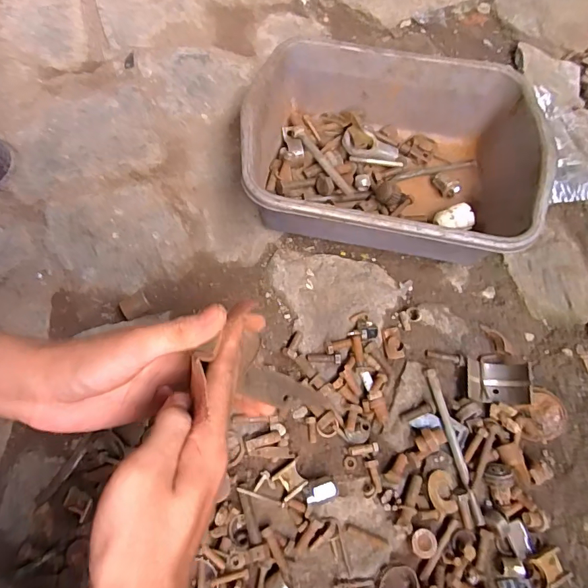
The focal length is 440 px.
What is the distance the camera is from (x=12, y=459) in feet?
1.502

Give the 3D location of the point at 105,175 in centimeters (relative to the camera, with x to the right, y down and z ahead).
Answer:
(-25.9, -16.3, 57.3)

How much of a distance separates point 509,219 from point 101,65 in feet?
2.096

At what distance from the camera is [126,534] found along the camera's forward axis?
202 millimetres

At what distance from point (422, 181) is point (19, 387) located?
537 millimetres

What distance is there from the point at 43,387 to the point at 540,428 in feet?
1.620

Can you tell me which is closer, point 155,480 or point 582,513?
point 155,480

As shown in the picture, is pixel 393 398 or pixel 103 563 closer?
pixel 103 563

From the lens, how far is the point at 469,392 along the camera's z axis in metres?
0.523

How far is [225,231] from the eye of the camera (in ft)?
1.876

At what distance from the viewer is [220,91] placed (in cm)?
65.5

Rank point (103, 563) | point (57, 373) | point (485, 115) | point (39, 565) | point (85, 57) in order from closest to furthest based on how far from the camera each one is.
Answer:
point (103, 563) → point (57, 373) → point (39, 565) → point (485, 115) → point (85, 57)

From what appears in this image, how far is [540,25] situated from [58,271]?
848mm

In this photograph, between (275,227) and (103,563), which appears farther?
(275,227)

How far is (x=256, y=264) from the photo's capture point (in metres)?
0.559

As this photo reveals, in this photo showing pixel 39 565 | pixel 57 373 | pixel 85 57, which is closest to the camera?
pixel 57 373

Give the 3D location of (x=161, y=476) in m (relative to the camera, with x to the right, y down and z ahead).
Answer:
(-0.064, 0.087, 0.213)

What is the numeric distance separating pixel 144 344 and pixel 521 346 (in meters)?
0.465

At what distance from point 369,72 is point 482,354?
1.266 ft

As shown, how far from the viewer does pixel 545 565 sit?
0.457 meters

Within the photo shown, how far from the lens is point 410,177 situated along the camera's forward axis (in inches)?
23.86

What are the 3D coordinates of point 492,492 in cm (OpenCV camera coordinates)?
(20.2, 20.2, 47.6)

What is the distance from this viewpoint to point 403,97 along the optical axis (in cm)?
58.9
